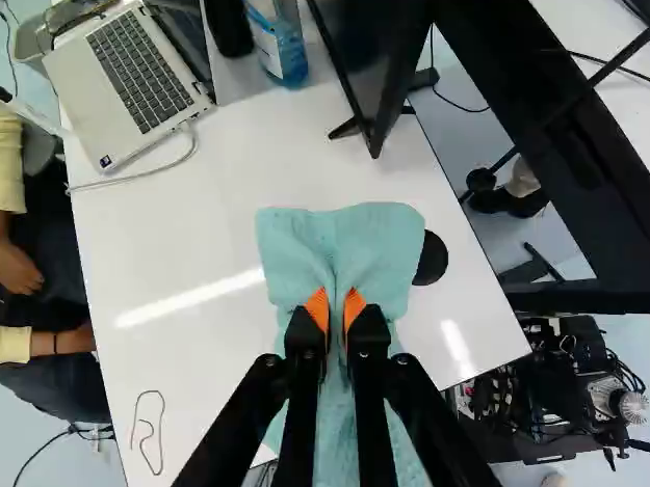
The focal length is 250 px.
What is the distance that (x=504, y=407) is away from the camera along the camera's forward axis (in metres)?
0.818

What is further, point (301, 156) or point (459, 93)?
point (459, 93)

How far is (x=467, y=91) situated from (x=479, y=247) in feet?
4.471

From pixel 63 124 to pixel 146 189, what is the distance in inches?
8.59

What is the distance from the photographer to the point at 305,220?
0.234m

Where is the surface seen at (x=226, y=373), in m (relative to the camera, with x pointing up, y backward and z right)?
(-0.183, -0.346, -0.139)

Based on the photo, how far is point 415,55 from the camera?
0.787ft

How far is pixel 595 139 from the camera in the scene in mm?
257

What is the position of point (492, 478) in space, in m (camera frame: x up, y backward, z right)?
(-0.074, -0.071, 0.053)

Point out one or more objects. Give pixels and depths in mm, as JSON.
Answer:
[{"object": "blue bottle", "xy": [282, 48], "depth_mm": 381}, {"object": "black disc", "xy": [433, 259], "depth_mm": 363}, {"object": "laptop", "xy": [132, 83], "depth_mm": 453}, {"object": "towel", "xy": [383, 239], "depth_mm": 221}, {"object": "black stand", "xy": [348, 128], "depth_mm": 411}]

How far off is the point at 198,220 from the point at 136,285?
13.3 cm

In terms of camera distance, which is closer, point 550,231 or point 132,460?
point 132,460

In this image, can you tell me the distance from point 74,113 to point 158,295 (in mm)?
370

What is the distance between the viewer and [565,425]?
31.72 inches

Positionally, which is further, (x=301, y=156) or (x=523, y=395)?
(x=523, y=395)

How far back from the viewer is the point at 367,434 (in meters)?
0.087

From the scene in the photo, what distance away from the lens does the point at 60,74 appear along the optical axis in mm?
468

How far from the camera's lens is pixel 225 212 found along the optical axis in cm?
40.3
